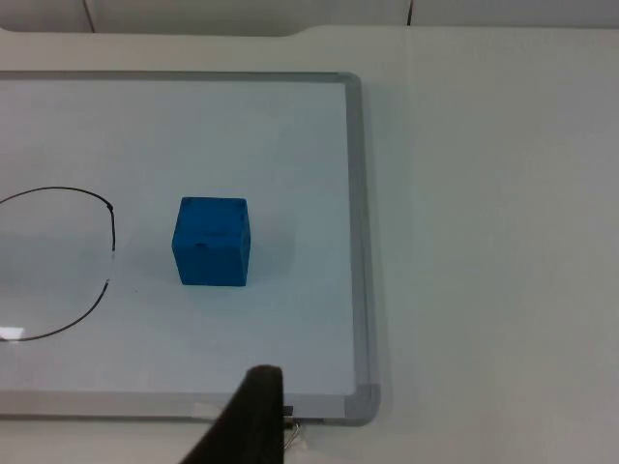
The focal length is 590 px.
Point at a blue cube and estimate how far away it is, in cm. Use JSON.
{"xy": [211, 243], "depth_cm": 41.9}
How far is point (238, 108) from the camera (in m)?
0.600
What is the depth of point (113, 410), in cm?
39.7
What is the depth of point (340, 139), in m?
0.568
